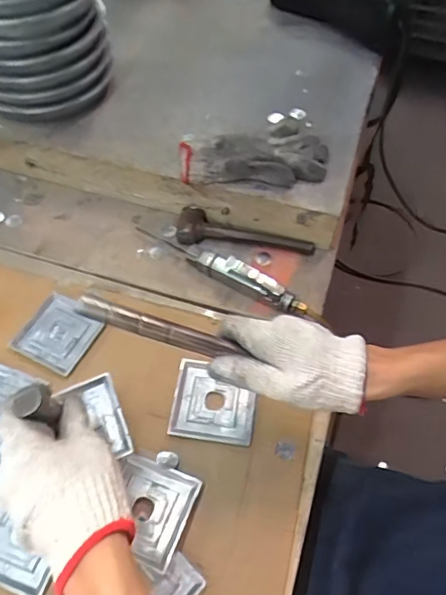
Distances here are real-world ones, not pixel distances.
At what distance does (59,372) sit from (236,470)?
23.2cm

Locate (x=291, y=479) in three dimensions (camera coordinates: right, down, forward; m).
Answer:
(0.071, 0.189, 0.489)

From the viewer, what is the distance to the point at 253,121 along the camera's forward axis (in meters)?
0.941

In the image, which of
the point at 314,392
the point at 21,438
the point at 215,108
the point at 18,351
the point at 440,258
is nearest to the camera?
the point at 21,438

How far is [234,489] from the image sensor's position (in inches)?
19.22

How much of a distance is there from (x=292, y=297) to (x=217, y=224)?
16.7 cm

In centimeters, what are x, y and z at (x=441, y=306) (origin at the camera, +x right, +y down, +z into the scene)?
(68.4, 2.8, 147.0)

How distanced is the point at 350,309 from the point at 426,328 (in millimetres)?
281

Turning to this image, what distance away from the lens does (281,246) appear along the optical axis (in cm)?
64.9

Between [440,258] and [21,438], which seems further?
[440,258]

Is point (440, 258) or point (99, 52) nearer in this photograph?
point (99, 52)

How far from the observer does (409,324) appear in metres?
1.505

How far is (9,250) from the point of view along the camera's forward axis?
66.2 cm

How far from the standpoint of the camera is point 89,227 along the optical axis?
68.4 centimetres

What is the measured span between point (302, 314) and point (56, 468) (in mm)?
339

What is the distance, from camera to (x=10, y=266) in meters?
0.641

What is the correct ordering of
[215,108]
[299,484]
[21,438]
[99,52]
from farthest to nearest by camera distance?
[215,108] → [99,52] → [299,484] → [21,438]

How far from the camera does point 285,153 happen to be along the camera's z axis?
0.614m

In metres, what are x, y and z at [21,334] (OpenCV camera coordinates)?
(-0.249, 0.046, 0.581)

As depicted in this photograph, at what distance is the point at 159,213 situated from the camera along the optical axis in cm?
69.2

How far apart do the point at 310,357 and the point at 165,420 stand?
20.2 cm

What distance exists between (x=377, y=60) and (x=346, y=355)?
2.016 feet
